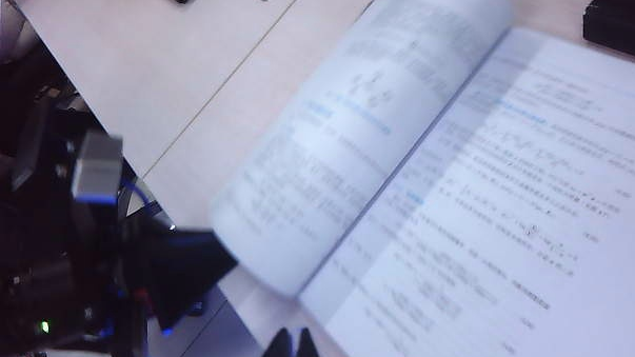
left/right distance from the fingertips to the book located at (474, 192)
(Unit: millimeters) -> Something like 91 mm to the right.
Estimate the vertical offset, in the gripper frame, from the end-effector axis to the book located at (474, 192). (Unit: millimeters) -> It's 108 mm down.
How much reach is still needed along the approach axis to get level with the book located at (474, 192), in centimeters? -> Approx. 19.4 cm.
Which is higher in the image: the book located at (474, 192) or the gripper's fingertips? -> The book located at (474, 192) is higher in the image.
